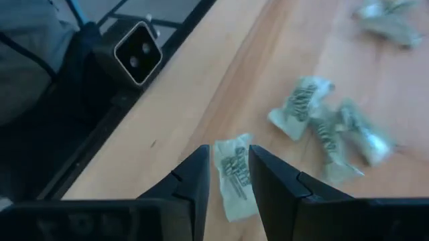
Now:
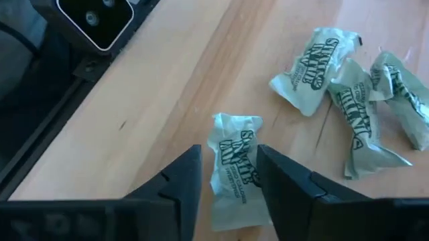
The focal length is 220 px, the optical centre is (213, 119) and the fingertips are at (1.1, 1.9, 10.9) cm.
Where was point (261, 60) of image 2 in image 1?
[261, 98]
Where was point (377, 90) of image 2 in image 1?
[342, 124]
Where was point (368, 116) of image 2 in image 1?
[335, 141]
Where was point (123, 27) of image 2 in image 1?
[153, 67]
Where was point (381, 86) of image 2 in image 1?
[344, 120]
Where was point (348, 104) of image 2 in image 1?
[322, 132]
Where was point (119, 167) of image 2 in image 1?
[152, 176]
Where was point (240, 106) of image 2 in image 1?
[246, 132]
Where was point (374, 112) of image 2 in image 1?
[339, 139]
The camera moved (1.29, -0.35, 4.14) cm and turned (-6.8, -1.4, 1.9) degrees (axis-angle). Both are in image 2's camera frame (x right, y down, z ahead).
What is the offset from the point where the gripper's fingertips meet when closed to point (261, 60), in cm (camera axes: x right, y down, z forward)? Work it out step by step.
In image 1: (261, 98)
Lens distortion: small
With the camera's turn undone = (261, 98) rotated by (6.8, 1.4, -1.9) degrees = (266, 69)
Disparity in y = 69 - 60 = 9 px, too small to triangulate
Depth ≈ 13.7 cm
Right of the camera = (x - centre x) × depth / focal length = (261 - 213) × 13.7 / 220 = 3.0 cm
Down from the camera = (y - centre y) × depth / focal length = (60 - 119) × 13.7 / 220 = -3.7 cm
Offset = (right, down, depth) - fingertips = (3.0, -3.7, 13.7) - (1.1, 1.9, 10.9) = (1.9, -5.6, 2.8) cm
Between the fingers? no
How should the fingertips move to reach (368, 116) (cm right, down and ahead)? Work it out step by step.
In image 1: (335, 141)
Lens distortion: small
With the camera's turn undone = (335, 141) rotated by (6.8, 1.4, -1.9) degrees = (342, 111)
Disparity in x = 342 - 368 = -26 px
Pixels from centre = 342 - 213 = 129 px
Depth = (focal length × move right - pixels from centre × move ahead) / disparity = (220 × 1.29 - 129 × 4.14) / (-26) = (283.8 - 534.06) / (-26) = -250.26 / (-26) = 9.6 cm
Right of the camera = (x - centre x) × depth / focal length = (368 - 213) × 9.6 / 220 = 6.8 cm
Down from the camera = (y - centre y) × depth / focal length = (116 - 119) × 9.6 / 220 = -0.1 cm
Offset = (right, down, depth) - fingertips = (6.8, -0.1, 9.6) - (1.1, 1.9, 10.9) = (5.7, -2.0, -1.3) cm
Between the fingers? no
